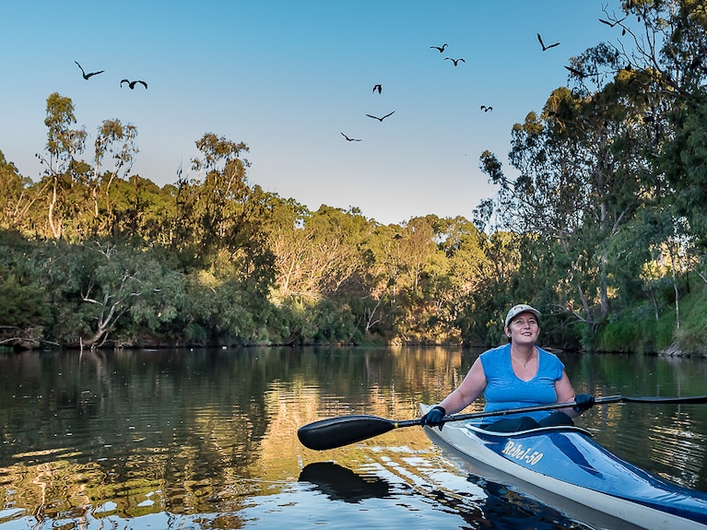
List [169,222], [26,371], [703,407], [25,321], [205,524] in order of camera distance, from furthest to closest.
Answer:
[169,222] > [25,321] > [26,371] > [703,407] > [205,524]

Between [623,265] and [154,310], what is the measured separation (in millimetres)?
21559

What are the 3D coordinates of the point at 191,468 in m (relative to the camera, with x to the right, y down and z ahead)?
(-1.45, 1.82, 7.13)

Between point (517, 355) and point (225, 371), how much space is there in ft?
52.2

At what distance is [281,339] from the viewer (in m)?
53.4

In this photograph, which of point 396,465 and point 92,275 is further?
point 92,275

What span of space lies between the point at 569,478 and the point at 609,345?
34665 millimetres

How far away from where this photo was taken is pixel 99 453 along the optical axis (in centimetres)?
793

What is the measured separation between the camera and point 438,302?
6976 cm

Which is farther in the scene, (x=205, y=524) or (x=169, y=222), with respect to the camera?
(x=169, y=222)

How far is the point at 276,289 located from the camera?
5413 centimetres

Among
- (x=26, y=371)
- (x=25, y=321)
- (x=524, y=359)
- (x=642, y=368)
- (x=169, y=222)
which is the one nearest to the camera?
(x=524, y=359)

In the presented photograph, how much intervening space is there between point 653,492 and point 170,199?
58.2 meters

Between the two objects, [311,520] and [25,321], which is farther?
[25,321]

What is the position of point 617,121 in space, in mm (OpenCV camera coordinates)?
(10459, -5705, 31406)

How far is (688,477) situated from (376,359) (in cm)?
2621

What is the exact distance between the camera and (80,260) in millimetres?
37690

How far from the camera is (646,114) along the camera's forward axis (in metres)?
28.7

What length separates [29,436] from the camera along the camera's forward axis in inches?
353

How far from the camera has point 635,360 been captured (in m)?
30.2

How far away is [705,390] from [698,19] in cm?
1333

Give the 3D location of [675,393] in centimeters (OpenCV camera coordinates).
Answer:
(617, 246, 1516)

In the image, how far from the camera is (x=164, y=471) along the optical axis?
699 cm
